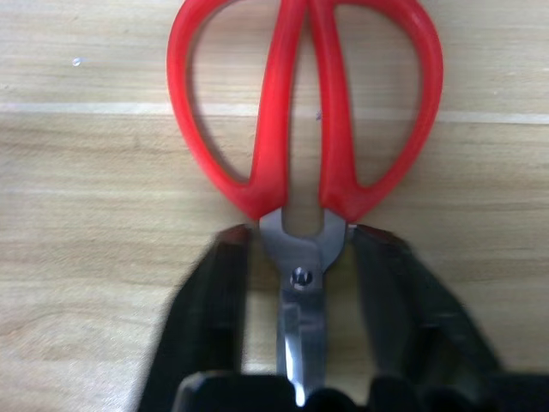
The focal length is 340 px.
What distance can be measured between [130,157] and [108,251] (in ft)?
0.11

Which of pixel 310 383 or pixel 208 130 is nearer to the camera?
pixel 310 383

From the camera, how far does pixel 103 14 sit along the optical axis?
13.0 cm

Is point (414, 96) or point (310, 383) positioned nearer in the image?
point (310, 383)

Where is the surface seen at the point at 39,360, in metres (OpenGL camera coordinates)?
(-0.075, -0.048, -0.106)

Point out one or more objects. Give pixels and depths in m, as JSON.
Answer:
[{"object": "red-handled scissors", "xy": [304, 129], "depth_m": 0.118}]

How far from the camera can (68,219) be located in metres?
0.12

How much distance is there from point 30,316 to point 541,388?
136 mm

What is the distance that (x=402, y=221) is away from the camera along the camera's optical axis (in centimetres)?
11.4

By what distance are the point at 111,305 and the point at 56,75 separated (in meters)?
0.09

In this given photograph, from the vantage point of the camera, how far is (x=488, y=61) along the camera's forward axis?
0.13 m

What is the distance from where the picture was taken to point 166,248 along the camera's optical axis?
11.3cm

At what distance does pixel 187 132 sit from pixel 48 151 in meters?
0.05

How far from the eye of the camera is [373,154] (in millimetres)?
117

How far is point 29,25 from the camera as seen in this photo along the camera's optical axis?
0.423 feet

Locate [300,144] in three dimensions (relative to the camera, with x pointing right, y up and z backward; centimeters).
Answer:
(0.9, 2.2, -11.7)

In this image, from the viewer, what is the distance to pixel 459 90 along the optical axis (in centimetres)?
12.4
